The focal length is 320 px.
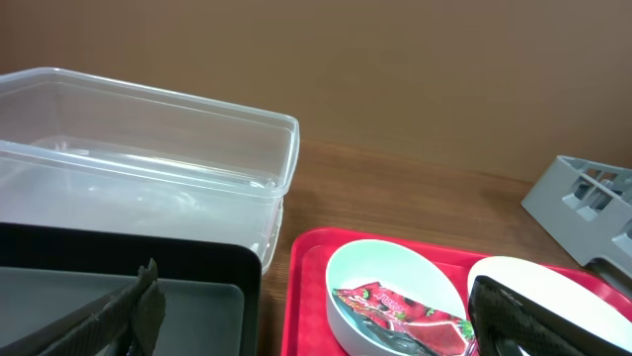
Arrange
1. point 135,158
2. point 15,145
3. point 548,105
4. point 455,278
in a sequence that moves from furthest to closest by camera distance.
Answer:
point 548,105 → point 135,158 → point 455,278 → point 15,145

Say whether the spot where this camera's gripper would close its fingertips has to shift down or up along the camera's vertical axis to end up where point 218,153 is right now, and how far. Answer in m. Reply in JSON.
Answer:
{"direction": "up", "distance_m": 0.068}

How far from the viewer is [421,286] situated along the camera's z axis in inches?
12.27

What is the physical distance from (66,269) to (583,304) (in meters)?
0.526

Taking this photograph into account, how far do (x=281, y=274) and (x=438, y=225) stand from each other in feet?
0.832

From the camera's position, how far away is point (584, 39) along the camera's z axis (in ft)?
1.767

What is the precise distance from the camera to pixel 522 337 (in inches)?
2.80

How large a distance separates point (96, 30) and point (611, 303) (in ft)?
2.751

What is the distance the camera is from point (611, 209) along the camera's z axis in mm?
425

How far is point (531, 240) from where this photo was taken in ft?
1.575

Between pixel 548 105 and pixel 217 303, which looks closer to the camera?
pixel 217 303

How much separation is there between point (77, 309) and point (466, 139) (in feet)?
2.110

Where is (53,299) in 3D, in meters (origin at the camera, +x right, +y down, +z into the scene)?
(-0.207, 0.094, 0.249)

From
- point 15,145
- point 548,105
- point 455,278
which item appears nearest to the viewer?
point 15,145

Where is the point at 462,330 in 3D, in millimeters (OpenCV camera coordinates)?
(101, 105, 221)

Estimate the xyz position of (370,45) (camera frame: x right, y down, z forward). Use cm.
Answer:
(9.2, -22.6, 54.4)

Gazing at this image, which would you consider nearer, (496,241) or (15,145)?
(15,145)

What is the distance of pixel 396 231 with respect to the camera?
1.396ft

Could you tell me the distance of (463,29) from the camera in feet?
1.738

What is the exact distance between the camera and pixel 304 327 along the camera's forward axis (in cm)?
27.4

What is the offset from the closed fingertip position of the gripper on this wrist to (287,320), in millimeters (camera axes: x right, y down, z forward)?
(-23, 82, 166)

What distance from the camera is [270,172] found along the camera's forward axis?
1.482 feet

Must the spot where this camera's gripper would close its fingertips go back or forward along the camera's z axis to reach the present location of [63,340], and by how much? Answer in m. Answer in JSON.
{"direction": "back", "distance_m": 0.035}

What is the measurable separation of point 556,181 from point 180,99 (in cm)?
58.1

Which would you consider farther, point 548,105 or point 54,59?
point 548,105

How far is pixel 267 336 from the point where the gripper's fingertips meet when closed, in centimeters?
19.6

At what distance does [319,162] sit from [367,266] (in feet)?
0.846
